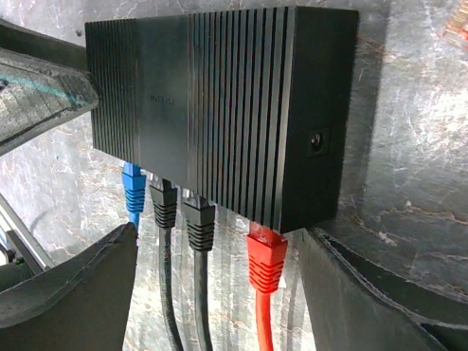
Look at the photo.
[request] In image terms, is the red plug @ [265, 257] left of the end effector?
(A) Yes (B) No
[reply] B
